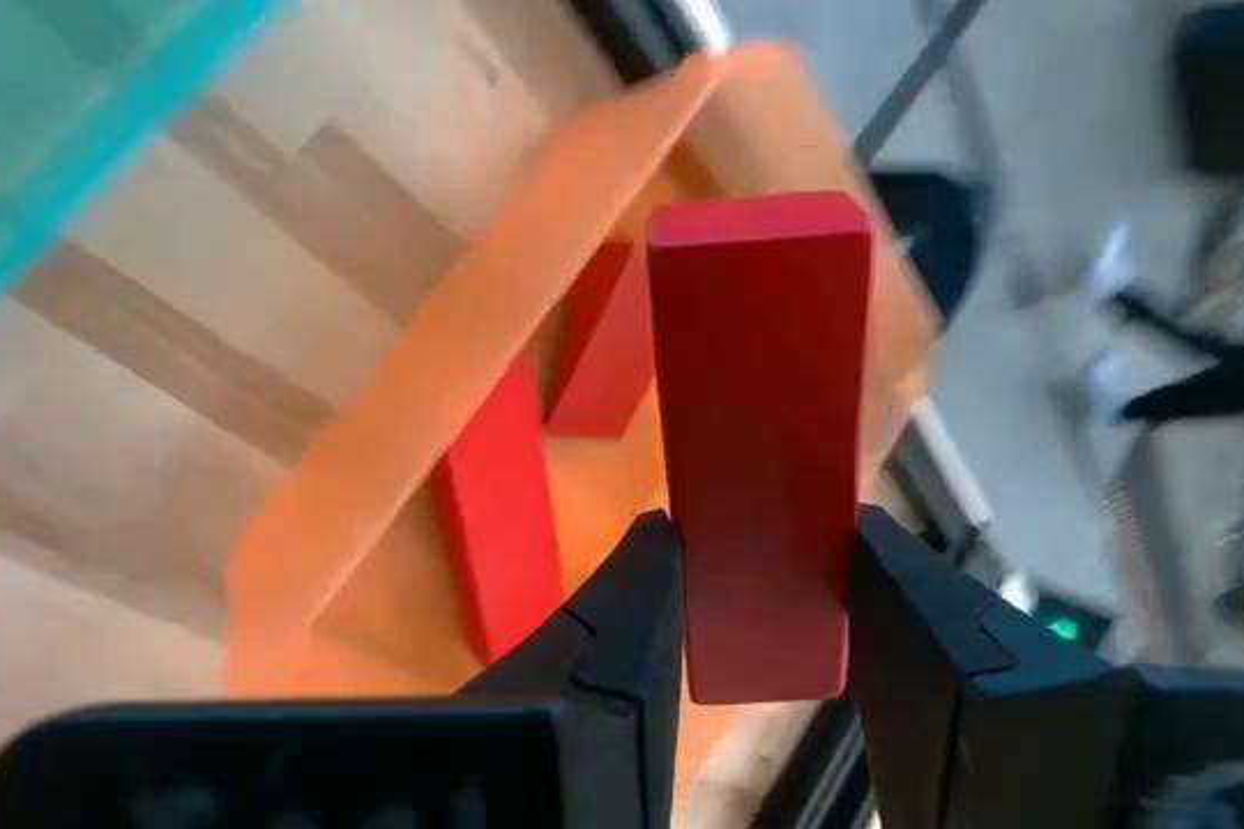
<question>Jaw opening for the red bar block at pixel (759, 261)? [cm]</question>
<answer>2.3cm</answer>
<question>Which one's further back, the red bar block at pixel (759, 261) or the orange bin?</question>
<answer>the orange bin</answer>
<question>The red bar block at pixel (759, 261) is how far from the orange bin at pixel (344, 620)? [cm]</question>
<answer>17.6cm</answer>
